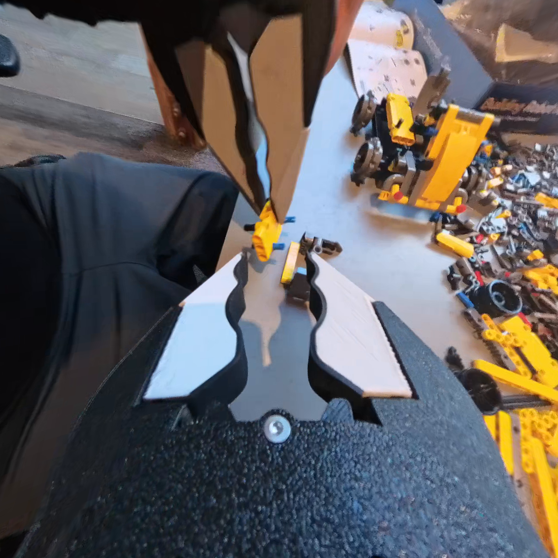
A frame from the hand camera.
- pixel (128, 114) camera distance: 1168 millimeters
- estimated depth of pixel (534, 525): 152 millimeters
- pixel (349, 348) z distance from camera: 76 millimeters
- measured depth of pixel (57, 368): 218 millimeters
